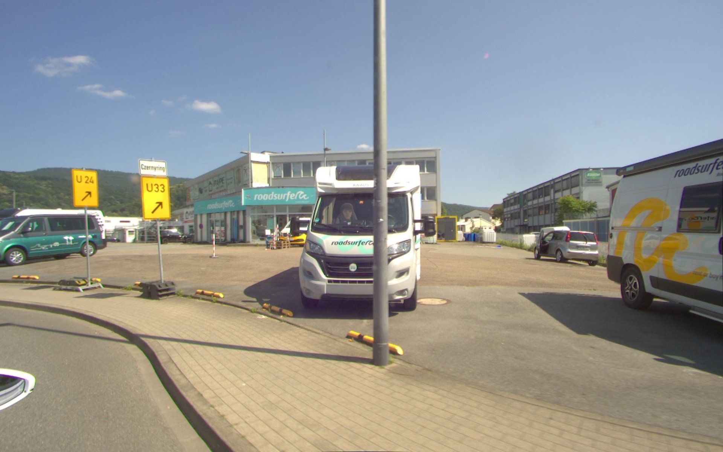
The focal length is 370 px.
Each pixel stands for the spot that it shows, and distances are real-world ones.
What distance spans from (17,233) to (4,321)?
35.6 ft

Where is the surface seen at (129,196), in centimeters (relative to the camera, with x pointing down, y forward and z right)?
(-75, 791, -497)

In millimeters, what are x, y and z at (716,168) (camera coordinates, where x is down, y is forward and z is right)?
(-834, 5022, 4818)

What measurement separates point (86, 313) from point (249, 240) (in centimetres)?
2423

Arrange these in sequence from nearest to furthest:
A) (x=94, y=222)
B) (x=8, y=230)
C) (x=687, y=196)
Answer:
1. (x=687, y=196)
2. (x=8, y=230)
3. (x=94, y=222)

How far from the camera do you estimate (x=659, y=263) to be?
595 cm

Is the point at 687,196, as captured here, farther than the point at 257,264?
No

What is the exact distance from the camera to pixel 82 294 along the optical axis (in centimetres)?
894

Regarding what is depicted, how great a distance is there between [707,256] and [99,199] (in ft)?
41.4

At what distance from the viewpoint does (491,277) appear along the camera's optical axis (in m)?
10.8

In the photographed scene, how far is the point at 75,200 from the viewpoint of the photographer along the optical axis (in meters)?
9.34

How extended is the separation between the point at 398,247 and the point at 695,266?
4207 mm

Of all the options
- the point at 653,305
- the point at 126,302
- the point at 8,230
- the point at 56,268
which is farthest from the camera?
the point at 8,230

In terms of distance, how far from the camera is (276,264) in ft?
44.7

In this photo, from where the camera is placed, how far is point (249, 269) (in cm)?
1241

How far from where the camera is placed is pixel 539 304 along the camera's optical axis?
6.93 m

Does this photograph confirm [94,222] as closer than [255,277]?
No

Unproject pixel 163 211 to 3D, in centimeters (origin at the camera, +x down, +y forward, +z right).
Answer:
(-47, 830, -446)

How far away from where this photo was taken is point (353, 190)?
705cm

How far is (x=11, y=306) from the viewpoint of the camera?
8052mm

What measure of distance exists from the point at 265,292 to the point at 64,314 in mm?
3803

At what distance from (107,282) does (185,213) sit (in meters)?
76.8

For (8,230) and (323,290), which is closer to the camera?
(323,290)
